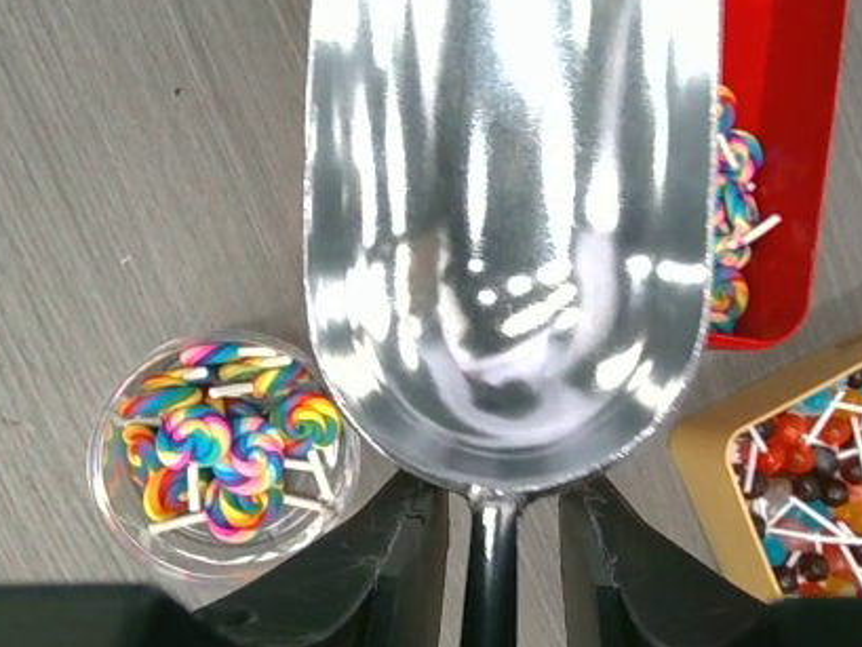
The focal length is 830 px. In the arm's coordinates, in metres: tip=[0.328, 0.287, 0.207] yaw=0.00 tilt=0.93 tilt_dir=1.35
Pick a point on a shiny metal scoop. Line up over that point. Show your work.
Shiny metal scoop: pixel (504, 190)
Going straight down, the gripper lands at: (375, 434)
Offset right in the image ~ -0.009 m, after correcting for the viewing angle (in raw pixels, the point is right of the landing spot)
Offset up in the image ~ 0.045 m
Image right, in the arm's axes = (cos(yaw), sin(yaw)) = (cos(0.00), sin(0.00)) = (1.000, 0.000)
Image up, in the arm's axes = (-sin(yaw), cos(yaw)) = (0.000, 1.000)
Move = offset right * image right + offset up * image up = -0.009 * (1.000, 0.000) + 0.045 * (0.000, 1.000) = (-0.009, 0.045) m
Target = tip + move = (0.328, 0.287) + (-0.009, 0.045) = (0.319, 0.332) m
Distance to move = sqrt((-0.009)**2 + 0.045**2) = 0.046 m
Lined up to begin with (within 0.02 m)? 0.046 >= 0.02, so no
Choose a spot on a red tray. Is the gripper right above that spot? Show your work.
Red tray: pixel (799, 64)
Going straight down, the gripper lands at: (375, 434)
Offset right in the image ~ 0.168 m
Offset up in the image ~ 0.156 m
Image right, in the arm's axes = (cos(yaw), sin(yaw)) = (cos(0.00), sin(0.00)) = (1.000, 0.000)
Image up, in the arm's axes = (-sin(yaw), cos(yaw)) = (0.000, 1.000)
Move = offset right * image right + offset up * image up = 0.168 * (1.000, 0.000) + 0.156 * (0.000, 1.000) = (0.168, 0.156) m
Target = tip + move = (0.328, 0.287) + (0.168, 0.156) = (0.496, 0.443) m
Distance to move = sqrt(0.168**2 + 0.156**2) = 0.229 m
Lined up (within 0.02 m)? 0.229 >= 0.02, so no
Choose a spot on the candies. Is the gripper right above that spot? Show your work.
Candies: pixel (224, 449)
Going straight down, the gripper lands at: (375, 434)
Offset right in the image ~ -0.056 m
Offset up in the image ~ -0.004 m
Image right, in the arm's axes = (cos(yaw), sin(yaw)) = (cos(0.00), sin(0.00)) = (1.000, 0.000)
Image up, in the arm's axes = (-sin(yaw), cos(yaw)) = (0.000, 1.000)
Move = offset right * image right + offset up * image up = -0.056 * (1.000, 0.000) + (-0.004) * (0.000, 1.000) = (-0.056, -0.004) m
Target = tip + move = (0.328, 0.287) + (-0.056, -0.004) = (0.272, 0.283) m
Distance to move = sqrt((-0.056)**2 + (-0.004)**2) = 0.056 m
Lined up (within 0.02 m)? 0.056 >= 0.02, so no
